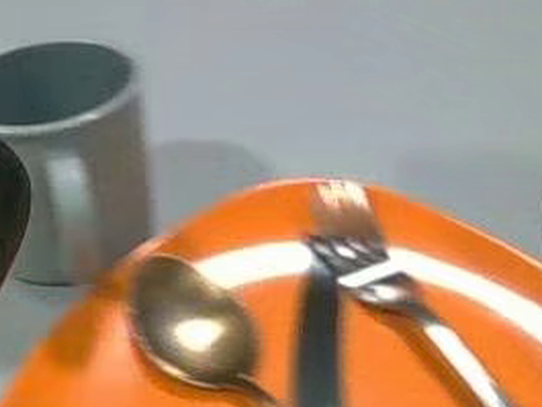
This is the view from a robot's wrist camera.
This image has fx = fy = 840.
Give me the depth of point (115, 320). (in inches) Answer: 12.0 inches
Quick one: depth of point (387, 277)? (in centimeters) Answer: 32.7 centimeters
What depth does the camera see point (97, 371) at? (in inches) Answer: 11.4 inches
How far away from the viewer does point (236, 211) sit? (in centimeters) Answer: 34.7 centimeters
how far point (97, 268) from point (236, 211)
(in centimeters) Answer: 6.3 centimeters
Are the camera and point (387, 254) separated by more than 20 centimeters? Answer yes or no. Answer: yes
